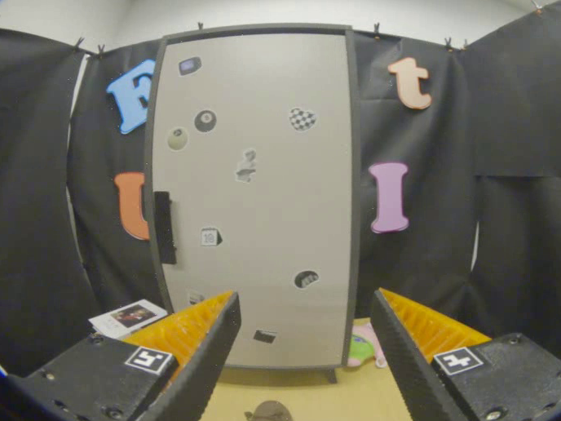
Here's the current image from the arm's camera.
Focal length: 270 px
The estimated depth of the spot at pixel (413, 258) from the camera is 103.1 centimeters.
The range from the camera to the tall shoe cabinet at pixel (253, 197) is 46.1 centimeters.
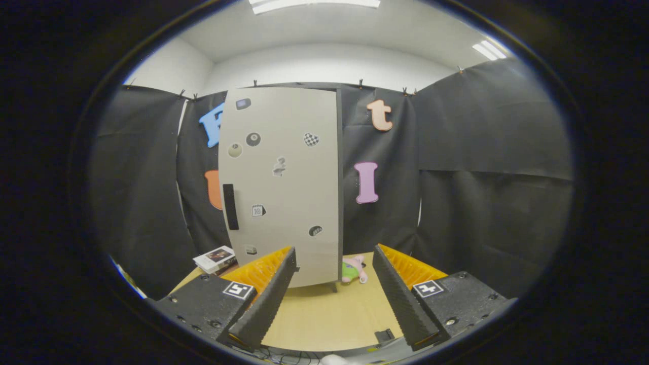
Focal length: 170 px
The estimated depth of the spot at pixel (303, 208) from the camera is 51.6 centimeters.
The range from the camera to the tall pale shoe cabinet at pixel (281, 182) is 48.7 centimeters.
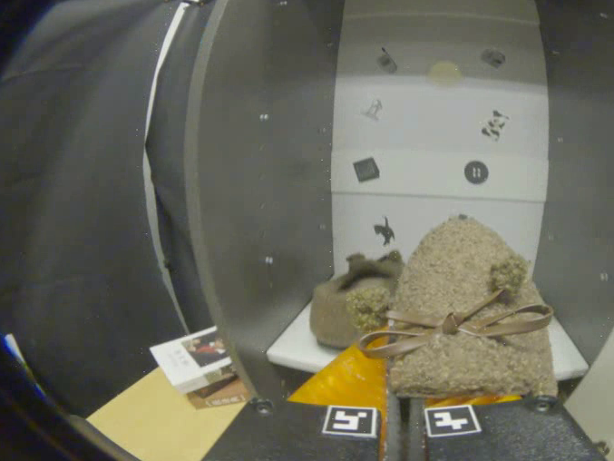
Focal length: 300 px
The estimated depth of the white shelf at pixel (294, 349) from the camera is 30.5 centimeters.
The range from the camera to the spot at pixel (490, 221) is 39.5 centimeters.
